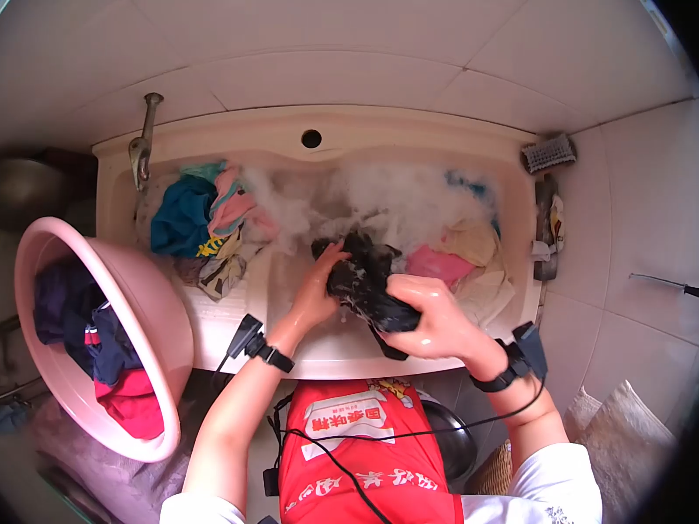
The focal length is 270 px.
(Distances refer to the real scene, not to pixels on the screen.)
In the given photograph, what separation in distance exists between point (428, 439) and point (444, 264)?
0.382 metres

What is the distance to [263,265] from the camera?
1.747 feet

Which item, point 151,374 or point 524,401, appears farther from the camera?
point 524,401

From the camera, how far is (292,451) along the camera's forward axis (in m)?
0.466

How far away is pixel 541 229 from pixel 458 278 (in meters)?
0.222

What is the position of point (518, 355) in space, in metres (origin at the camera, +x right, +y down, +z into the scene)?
(0.190, 0.106, 0.243)

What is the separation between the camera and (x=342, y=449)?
0.432m

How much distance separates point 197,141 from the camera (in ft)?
1.271

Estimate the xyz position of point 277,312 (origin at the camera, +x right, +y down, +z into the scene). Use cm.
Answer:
(-15.0, 10.9, 54.8)

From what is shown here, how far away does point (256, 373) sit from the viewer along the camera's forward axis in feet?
1.103

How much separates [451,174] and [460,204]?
6.9 centimetres

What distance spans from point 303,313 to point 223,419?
0.655 feet

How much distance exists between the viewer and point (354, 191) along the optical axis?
53.4 cm

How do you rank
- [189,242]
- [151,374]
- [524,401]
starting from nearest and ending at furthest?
[151,374], [524,401], [189,242]

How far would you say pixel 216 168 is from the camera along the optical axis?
1.426 feet

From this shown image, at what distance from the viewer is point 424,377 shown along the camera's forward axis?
131.9cm

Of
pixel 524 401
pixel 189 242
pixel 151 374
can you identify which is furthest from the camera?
pixel 189 242

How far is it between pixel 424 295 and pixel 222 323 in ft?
1.326

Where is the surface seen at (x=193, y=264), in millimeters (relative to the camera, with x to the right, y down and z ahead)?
(-315, 10, 478)

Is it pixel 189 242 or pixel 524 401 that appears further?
pixel 189 242

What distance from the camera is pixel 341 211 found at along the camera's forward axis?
0.548 meters

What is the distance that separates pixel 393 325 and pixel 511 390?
18.8 cm
